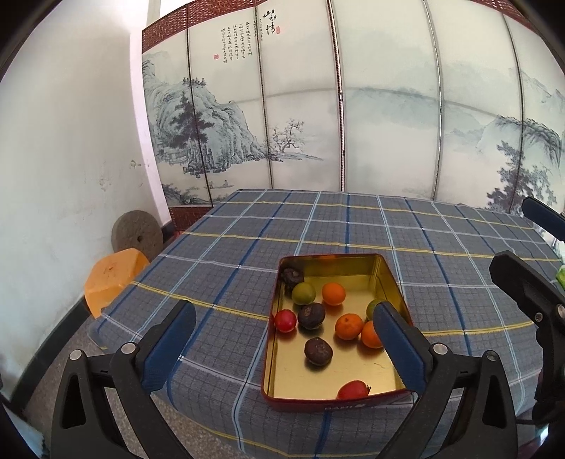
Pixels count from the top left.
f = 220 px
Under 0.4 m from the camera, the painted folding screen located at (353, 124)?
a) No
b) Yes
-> a)
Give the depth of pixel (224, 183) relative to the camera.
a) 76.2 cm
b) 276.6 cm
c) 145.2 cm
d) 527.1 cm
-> c)
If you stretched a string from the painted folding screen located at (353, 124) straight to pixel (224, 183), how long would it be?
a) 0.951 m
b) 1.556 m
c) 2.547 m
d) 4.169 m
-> a)
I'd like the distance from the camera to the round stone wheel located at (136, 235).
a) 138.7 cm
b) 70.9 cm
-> a)
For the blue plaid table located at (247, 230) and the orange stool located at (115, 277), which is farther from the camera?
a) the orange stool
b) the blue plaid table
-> a)
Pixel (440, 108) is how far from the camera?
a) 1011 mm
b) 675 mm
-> b)
